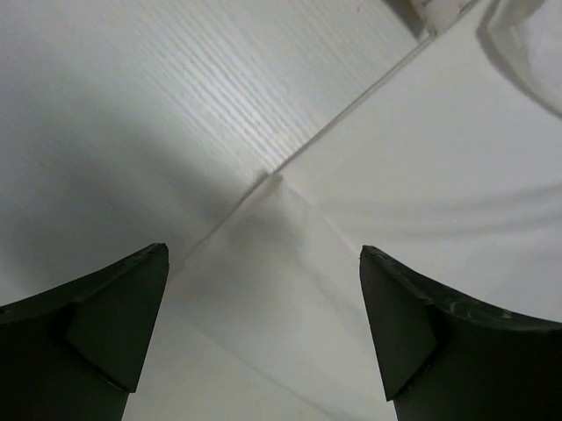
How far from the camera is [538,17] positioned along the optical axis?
0.24m

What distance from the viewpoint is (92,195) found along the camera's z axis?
0.19 metres

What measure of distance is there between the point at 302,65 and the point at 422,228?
5.85 inches

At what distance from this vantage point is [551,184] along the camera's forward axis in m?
0.29

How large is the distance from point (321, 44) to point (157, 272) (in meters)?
0.16

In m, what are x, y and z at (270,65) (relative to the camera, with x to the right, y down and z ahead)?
(-0.002, -0.086, 0.198)

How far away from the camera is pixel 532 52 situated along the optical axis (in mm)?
248

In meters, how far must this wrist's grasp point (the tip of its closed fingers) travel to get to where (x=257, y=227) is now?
0.07

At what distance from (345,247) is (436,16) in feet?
0.52

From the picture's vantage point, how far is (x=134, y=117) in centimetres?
18.5

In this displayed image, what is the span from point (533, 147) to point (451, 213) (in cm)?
8.7

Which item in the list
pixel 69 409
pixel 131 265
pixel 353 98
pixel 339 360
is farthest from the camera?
pixel 339 360

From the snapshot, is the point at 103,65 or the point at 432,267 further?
the point at 432,267

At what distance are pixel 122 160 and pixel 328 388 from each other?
0.23m

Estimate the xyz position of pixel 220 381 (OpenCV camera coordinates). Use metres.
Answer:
(-0.038, 0.118, 0.242)

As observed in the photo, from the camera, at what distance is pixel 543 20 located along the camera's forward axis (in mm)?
244

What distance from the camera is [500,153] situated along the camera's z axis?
0.26m

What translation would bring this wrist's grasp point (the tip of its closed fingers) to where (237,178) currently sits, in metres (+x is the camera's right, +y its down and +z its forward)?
(-0.017, -0.038, 0.060)

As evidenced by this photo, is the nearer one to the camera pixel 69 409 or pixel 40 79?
pixel 69 409

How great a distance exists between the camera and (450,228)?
0.27 metres

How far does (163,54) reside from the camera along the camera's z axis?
18.2 centimetres

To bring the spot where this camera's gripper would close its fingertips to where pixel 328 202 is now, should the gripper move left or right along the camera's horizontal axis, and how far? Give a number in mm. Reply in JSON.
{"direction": "right", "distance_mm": 42}

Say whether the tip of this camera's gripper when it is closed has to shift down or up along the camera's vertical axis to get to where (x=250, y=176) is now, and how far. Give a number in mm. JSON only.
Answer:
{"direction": "up", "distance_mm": 40}

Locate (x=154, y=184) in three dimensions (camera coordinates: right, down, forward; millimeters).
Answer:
(-69, -17, 197)

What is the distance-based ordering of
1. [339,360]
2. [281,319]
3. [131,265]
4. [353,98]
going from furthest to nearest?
[339,360], [281,319], [353,98], [131,265]

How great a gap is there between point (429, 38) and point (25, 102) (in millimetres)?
239

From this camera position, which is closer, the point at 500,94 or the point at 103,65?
the point at 103,65
